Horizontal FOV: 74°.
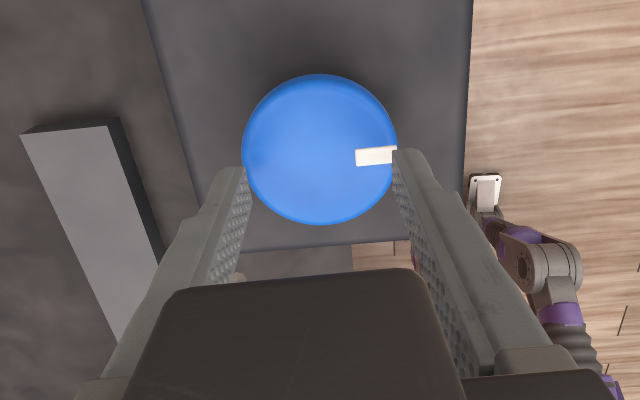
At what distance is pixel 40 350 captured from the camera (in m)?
0.339

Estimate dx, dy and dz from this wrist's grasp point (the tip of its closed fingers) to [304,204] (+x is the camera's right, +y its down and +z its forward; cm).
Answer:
(-0.7, 1.1, 2.4)

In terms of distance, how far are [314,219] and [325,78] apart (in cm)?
6.3

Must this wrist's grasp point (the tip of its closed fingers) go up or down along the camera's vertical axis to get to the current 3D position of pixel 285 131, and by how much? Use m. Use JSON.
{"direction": "up", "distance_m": 0.019}

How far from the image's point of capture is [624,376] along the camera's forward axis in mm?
1576

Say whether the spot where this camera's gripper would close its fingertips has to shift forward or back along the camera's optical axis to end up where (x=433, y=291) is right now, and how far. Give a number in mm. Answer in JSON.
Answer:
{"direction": "back", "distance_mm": 60}

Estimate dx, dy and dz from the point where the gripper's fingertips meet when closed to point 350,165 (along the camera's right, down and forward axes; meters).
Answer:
(0.013, -0.006, 0.015)

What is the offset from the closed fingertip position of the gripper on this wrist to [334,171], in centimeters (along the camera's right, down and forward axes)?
(0.6, -0.3, 1.6)

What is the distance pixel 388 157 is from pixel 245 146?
0.198ft

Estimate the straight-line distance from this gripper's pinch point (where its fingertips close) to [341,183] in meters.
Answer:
0.021

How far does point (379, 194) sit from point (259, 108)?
0.210ft

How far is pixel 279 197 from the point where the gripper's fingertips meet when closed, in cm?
3.0

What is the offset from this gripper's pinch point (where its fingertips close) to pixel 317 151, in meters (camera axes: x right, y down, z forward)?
(-0.001, -0.011, 0.012)

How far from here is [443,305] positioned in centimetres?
9.7

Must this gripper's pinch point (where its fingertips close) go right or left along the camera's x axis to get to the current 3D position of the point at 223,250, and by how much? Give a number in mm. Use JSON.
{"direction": "left", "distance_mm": 28}

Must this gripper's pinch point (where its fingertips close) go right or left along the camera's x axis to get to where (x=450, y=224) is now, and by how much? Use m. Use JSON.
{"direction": "right", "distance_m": 0.034}

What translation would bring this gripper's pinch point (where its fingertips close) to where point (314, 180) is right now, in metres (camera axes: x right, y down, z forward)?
(-0.002, 0.001, 0.018)

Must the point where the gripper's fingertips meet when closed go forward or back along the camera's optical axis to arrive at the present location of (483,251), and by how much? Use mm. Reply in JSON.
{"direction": "back", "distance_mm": 66}

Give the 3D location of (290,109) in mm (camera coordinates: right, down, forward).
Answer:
(-12, -36, 172)

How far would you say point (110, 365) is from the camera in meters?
0.084
